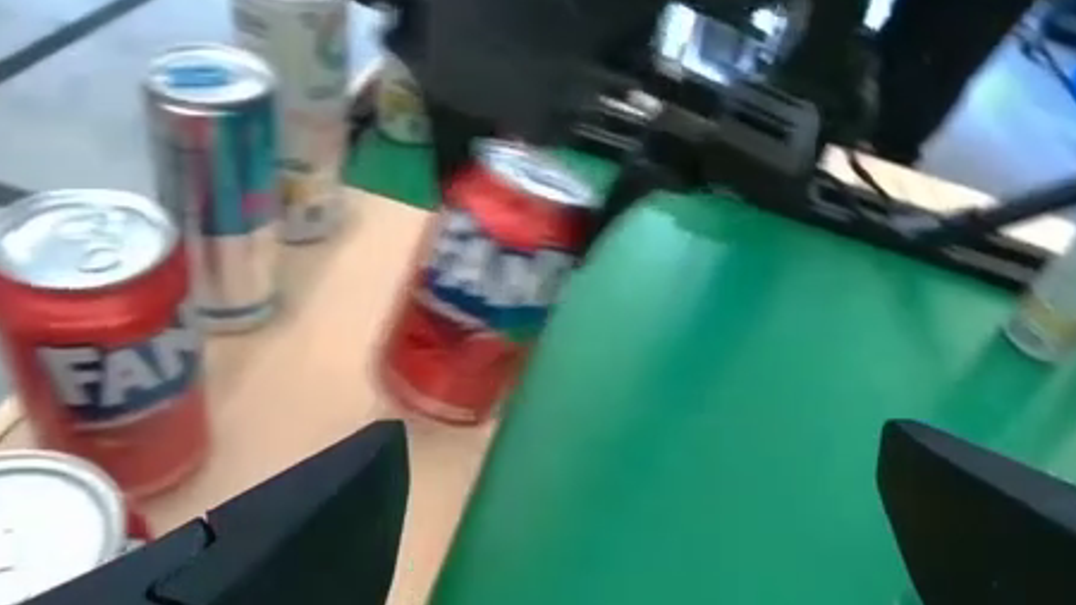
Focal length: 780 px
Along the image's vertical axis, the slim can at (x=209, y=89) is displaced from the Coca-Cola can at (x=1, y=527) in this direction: up.
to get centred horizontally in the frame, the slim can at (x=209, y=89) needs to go right.
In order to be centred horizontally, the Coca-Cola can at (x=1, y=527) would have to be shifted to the right.
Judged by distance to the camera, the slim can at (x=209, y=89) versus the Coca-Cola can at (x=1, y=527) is farther.
